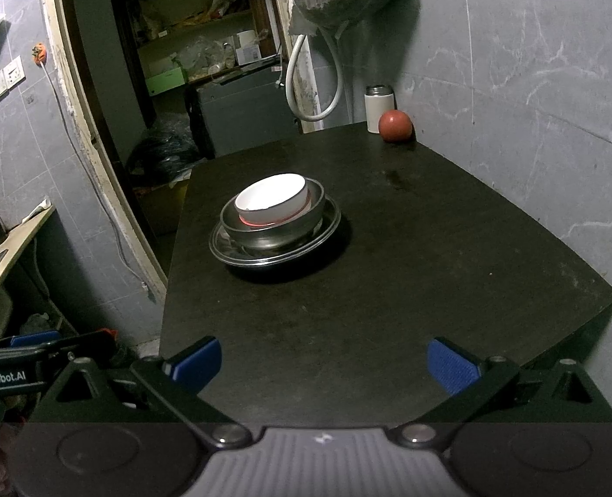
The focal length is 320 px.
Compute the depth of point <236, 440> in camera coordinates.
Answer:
5.2 cm
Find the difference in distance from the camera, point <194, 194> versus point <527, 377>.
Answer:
53.7 cm
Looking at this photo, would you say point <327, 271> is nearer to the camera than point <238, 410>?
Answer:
No
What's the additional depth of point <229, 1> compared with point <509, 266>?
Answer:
127.7 cm
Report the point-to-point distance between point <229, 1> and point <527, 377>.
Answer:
227.6 cm
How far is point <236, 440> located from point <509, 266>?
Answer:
34.8 cm
